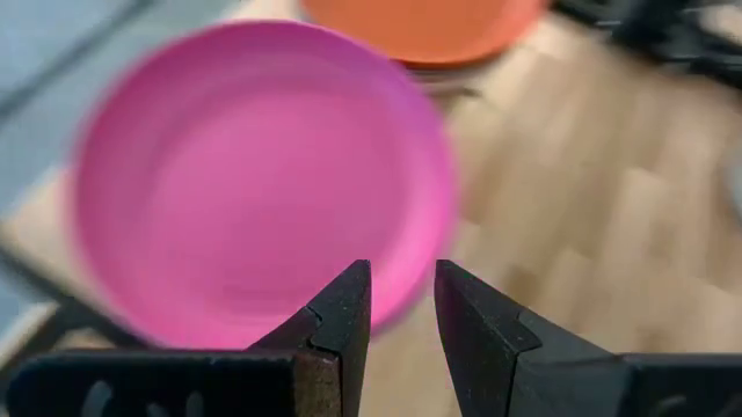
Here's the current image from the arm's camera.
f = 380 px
Hey, is the hand aimed at the light pink plate @ x=263, y=175 to within about 3 cm? Return a boolean. false
In the tool frame, what's the up-or-down component of the offset to the orange plate @ x=429, y=33 from the tool axis? Round it. 8 cm up
Give me the range from the camera to the light pink plate @ x=263, y=175. Round it. 22 cm
How far into the scene is the orange plate @ x=429, y=33, counting from the camera? Round it. 26 cm
Should the hand be moved left or right to match up with the orange plate @ x=429, y=33? right
